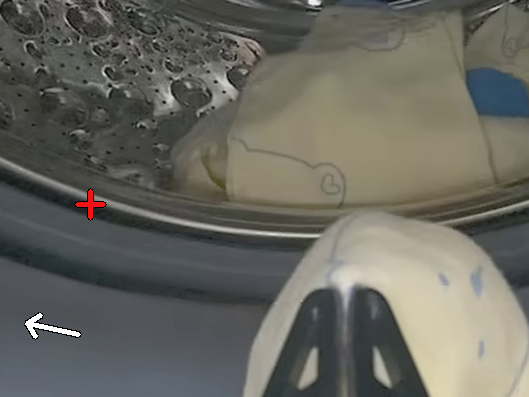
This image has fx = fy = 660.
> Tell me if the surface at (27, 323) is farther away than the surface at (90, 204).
No.
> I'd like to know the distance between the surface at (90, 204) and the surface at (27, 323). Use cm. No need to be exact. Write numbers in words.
Five centimetres.
